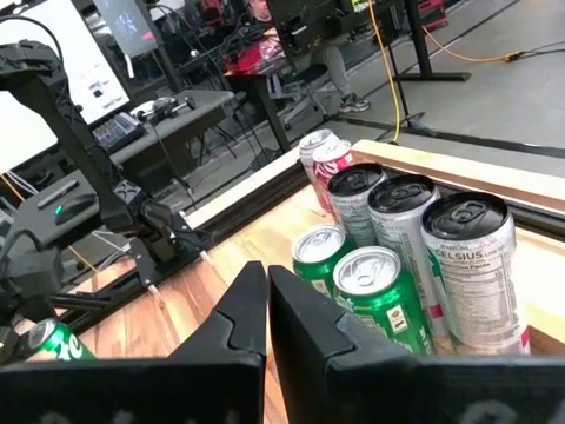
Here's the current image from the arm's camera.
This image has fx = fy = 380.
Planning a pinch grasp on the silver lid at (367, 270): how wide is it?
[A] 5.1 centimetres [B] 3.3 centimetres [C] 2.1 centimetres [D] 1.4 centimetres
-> [A] 5.1 centimetres
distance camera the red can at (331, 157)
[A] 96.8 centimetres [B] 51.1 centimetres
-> [B] 51.1 centimetres
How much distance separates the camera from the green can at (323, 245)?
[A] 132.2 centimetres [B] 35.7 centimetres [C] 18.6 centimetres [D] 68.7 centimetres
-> [B] 35.7 centimetres
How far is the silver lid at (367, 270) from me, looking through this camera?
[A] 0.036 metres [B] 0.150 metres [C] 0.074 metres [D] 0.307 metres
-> [D] 0.307 metres
